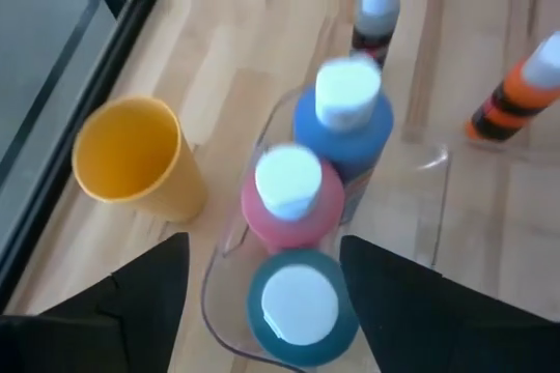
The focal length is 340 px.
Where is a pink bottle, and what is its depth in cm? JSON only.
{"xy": [291, 202], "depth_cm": 13.4}
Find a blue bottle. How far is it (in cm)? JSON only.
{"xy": [346, 118], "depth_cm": 14.7}
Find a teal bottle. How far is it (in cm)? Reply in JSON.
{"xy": [300, 305], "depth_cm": 12.0}
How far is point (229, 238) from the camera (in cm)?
30.5
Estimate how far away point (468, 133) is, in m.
0.289
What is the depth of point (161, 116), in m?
0.248
